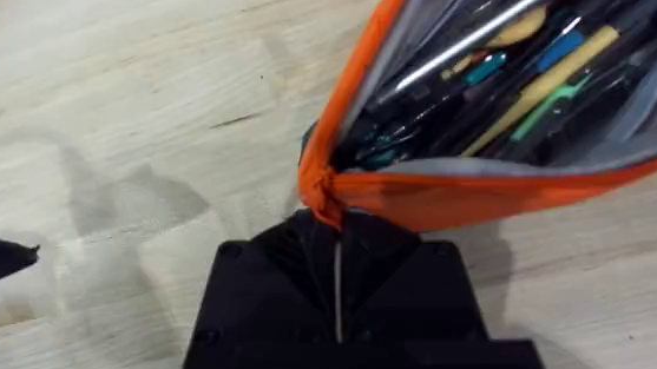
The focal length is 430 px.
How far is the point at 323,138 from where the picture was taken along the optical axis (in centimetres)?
19.9

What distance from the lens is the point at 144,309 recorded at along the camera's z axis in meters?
0.29

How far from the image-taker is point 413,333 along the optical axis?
0.362ft

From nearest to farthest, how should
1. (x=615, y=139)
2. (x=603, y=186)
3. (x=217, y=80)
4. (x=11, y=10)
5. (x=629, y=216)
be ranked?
(x=603, y=186)
(x=615, y=139)
(x=629, y=216)
(x=217, y=80)
(x=11, y=10)

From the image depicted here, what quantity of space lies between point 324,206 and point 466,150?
7.5 centimetres

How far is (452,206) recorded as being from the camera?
0.20 metres

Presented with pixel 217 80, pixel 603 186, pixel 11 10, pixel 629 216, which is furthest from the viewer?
pixel 11 10

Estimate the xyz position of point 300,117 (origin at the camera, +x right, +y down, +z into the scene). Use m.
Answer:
(-0.017, -0.041, 0.267)

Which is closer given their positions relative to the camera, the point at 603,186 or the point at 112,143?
the point at 603,186

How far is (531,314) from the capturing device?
9.54 inches

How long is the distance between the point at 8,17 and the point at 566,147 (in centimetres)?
36.7

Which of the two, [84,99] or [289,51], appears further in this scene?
[84,99]

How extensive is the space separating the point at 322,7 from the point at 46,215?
0.764 feet

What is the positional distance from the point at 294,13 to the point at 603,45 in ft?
0.56

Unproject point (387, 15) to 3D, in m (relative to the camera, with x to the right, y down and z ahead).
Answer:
(0.025, -0.073, 0.185)

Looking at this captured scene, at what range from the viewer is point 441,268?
0.428 feet

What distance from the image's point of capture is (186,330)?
28.0 centimetres

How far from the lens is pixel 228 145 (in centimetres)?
27.5

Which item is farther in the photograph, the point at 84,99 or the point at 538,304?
the point at 84,99

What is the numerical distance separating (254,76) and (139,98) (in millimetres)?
80

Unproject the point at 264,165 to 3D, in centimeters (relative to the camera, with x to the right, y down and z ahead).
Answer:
(-4.0, -1.2, 27.1)

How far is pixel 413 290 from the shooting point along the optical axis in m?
0.12

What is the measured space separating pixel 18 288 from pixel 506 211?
0.32 meters
